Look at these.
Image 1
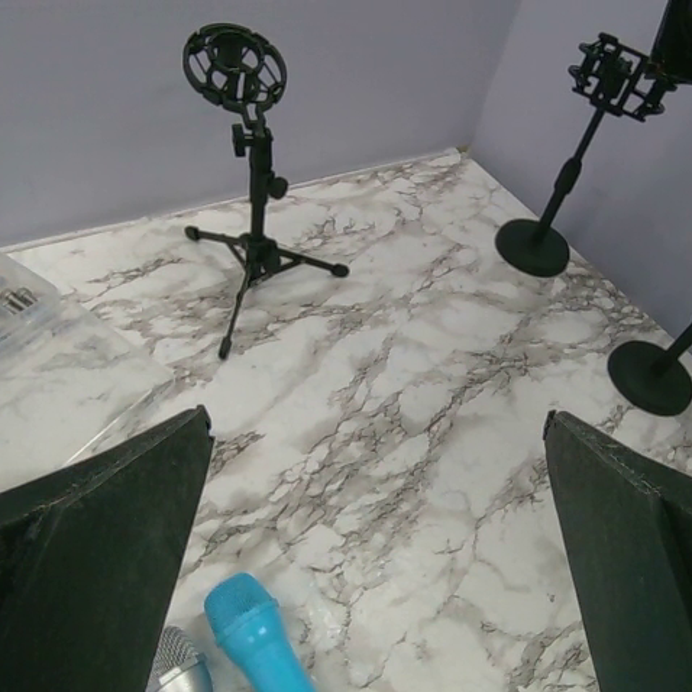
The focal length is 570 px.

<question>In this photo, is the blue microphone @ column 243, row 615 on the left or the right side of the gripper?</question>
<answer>left</answer>
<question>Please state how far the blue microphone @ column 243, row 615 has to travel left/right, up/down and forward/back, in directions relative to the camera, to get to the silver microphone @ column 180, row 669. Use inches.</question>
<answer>1.4 left, 0.9 down, 1.0 back</answer>
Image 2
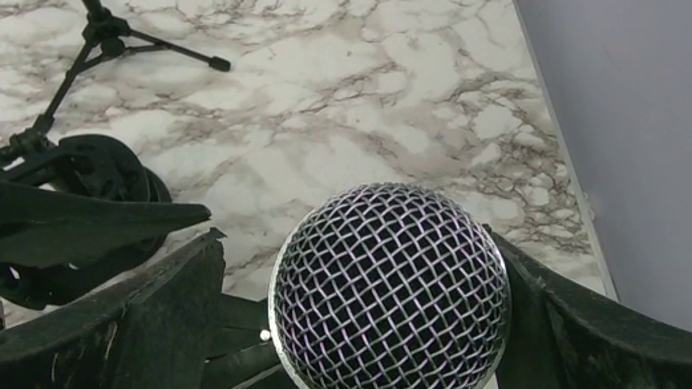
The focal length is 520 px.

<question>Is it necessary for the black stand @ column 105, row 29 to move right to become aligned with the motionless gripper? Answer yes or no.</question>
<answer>Yes</answer>
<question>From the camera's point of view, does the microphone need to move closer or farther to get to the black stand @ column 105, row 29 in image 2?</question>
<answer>farther</answer>
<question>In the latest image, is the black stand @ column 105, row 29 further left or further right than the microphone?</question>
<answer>left</answer>
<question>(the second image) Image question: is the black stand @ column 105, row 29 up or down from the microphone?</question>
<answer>up</answer>
